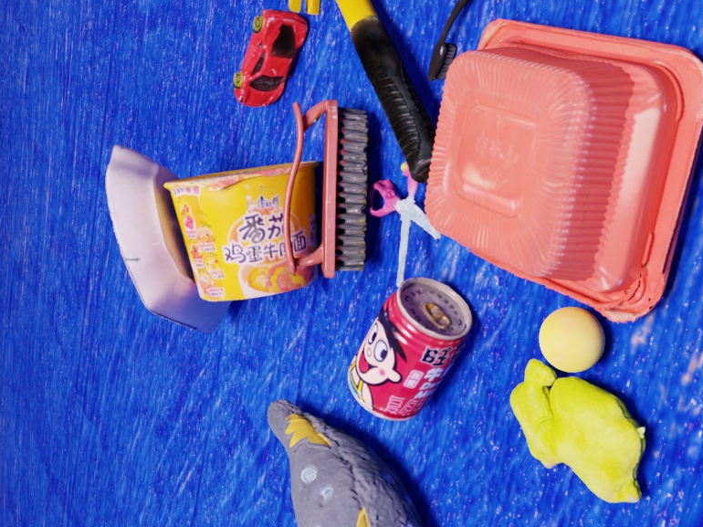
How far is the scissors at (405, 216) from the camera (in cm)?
65.1
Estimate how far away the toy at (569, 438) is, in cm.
52.5
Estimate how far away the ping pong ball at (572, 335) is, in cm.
52.0
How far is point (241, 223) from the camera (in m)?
0.704
